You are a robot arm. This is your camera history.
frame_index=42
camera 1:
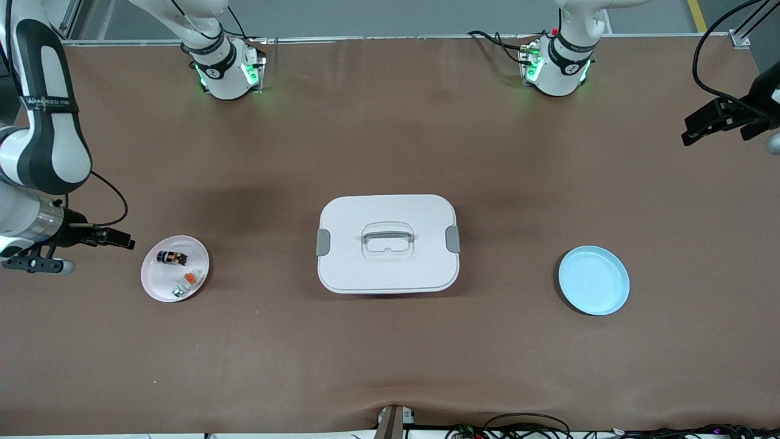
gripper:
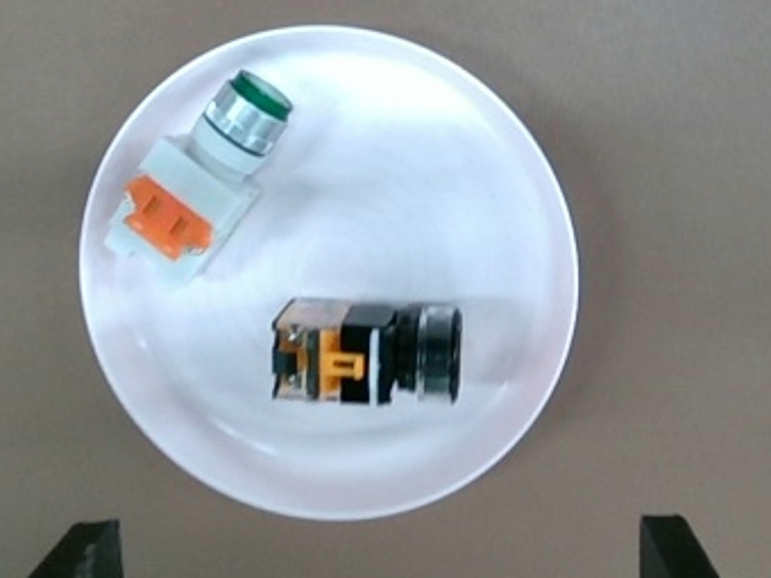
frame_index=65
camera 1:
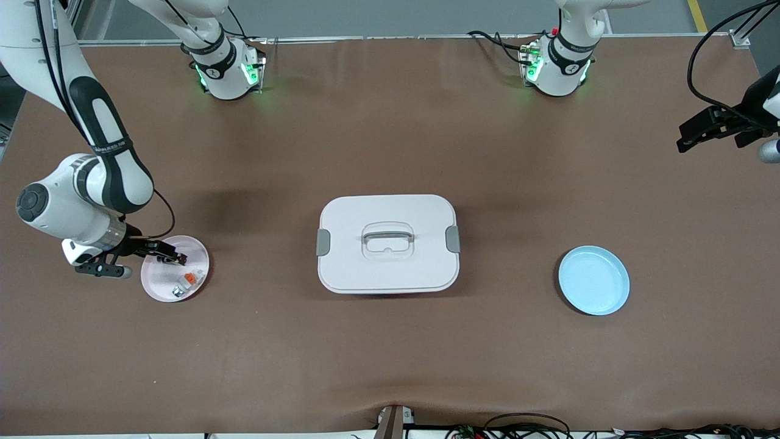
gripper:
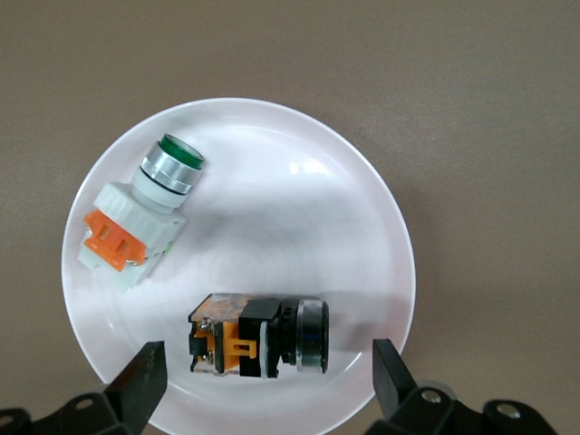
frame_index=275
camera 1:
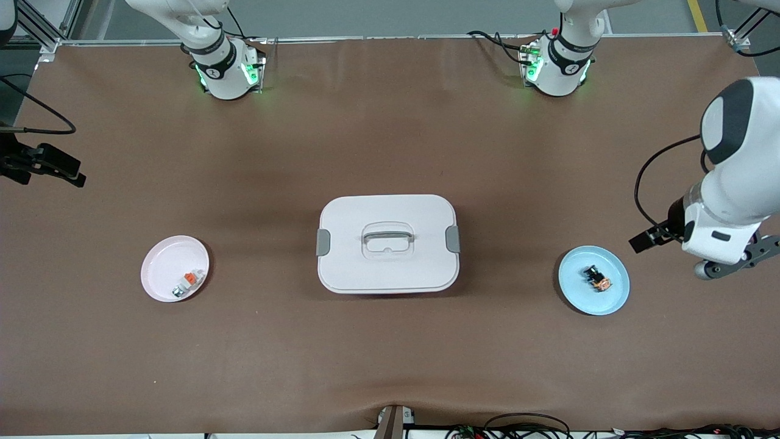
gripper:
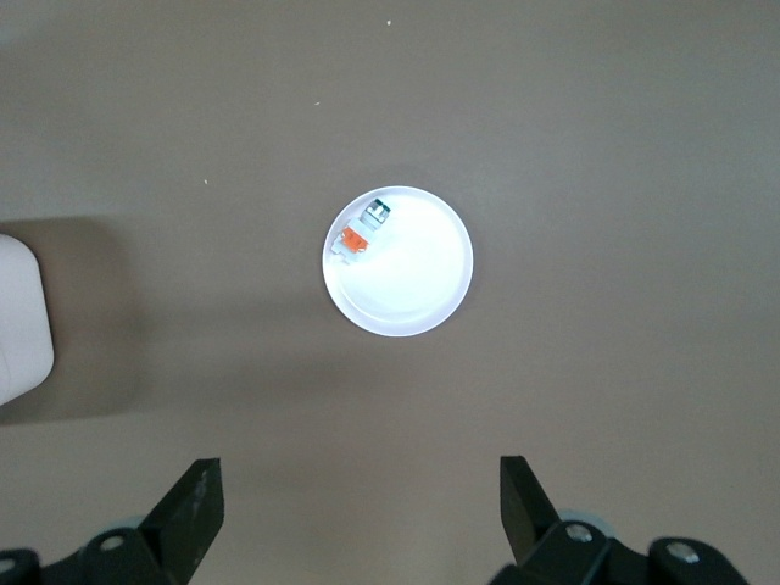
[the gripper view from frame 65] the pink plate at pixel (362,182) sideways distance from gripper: Right: 45 mm
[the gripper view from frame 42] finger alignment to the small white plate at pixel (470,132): Right: 24 mm and up: 71 mm
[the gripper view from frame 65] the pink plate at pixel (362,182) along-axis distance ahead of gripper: 17 mm
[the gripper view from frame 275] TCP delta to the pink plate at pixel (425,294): Right: 57 mm, up: 10 mm and forward: 435 mm
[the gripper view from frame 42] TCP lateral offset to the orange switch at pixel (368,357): Left: 12 mm
